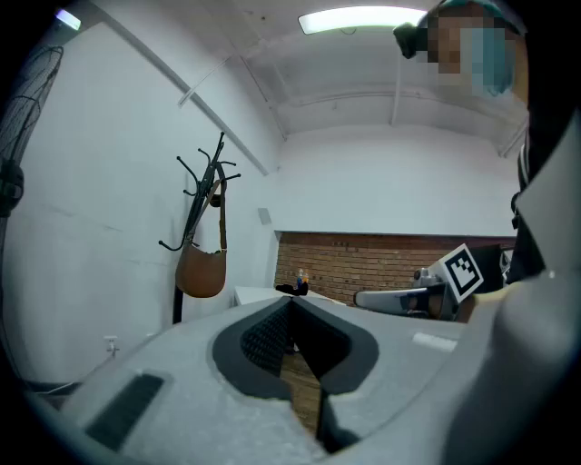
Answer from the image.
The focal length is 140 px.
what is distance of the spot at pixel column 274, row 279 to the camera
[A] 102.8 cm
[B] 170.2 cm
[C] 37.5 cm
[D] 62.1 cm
B
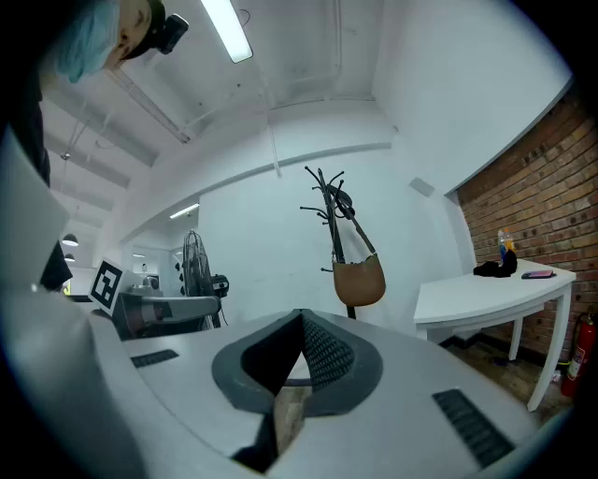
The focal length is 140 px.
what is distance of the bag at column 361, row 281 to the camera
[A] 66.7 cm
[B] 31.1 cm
A
